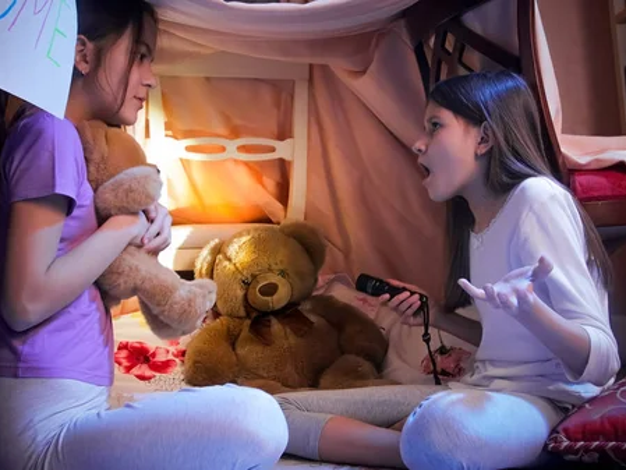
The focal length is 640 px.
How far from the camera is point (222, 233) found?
62.3 inches

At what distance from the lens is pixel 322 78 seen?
1651 mm

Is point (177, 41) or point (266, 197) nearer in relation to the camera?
point (177, 41)

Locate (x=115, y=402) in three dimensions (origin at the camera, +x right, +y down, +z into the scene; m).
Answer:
(-0.33, 0.28, 1.06)

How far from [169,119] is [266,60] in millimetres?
296

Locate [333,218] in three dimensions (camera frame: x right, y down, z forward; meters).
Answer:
(0.05, -0.04, 1.67)

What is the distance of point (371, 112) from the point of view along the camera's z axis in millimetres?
1595

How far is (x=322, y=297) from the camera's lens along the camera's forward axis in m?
1.33

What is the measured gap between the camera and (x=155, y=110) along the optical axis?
160cm

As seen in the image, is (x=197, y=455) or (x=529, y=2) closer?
(x=197, y=455)

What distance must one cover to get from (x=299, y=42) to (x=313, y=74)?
36cm

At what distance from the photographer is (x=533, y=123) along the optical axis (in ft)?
3.07

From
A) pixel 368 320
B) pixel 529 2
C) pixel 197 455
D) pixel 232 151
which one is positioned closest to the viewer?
pixel 197 455

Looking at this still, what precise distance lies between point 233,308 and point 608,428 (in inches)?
28.7

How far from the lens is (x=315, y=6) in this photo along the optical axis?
108cm

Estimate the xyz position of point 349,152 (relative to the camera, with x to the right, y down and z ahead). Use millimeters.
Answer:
(93, -213, 1652)

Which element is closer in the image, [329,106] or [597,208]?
[597,208]

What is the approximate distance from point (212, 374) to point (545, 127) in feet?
2.35

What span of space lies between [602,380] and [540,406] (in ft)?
0.25

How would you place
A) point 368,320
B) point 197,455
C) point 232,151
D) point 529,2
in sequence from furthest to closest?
point 232,151
point 368,320
point 529,2
point 197,455

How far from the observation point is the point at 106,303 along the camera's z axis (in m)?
0.69

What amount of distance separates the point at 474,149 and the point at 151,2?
1.83ft

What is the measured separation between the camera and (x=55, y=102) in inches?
21.1
